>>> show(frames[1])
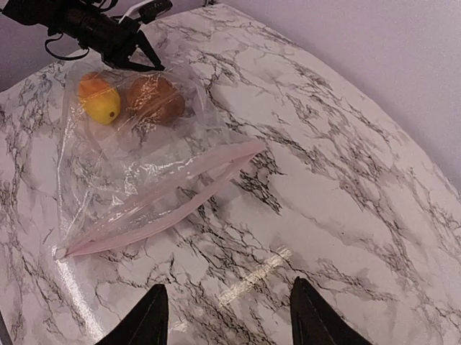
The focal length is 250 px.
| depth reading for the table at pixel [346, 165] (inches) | 13.1 |
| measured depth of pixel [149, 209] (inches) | 11.1 |
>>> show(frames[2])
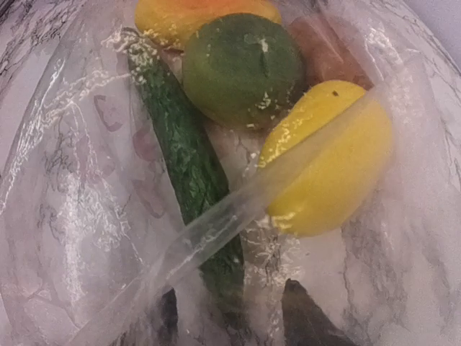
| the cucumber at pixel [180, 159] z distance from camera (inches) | 5.2 |
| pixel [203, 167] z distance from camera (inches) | 5.1 |
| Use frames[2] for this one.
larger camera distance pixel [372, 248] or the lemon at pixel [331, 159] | pixel [372, 248] |
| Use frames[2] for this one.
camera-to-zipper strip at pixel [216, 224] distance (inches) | 5.3 |
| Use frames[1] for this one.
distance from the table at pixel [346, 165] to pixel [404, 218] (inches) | 4.8 |
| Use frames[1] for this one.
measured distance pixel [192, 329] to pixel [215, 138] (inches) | 9.5 |
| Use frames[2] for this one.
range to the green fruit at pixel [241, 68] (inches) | 4.8 |
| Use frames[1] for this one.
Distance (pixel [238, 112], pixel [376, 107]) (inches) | 11.0 |
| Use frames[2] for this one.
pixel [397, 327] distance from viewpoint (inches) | 4.4 |
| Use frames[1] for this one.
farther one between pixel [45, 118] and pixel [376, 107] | pixel [376, 107] |
